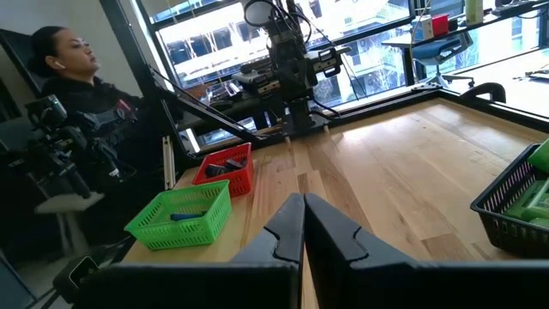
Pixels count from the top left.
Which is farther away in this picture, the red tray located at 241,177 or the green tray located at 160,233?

the red tray

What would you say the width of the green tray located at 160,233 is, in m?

0.171 meters

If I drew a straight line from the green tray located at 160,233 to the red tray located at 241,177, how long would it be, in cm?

17.0 centimeters

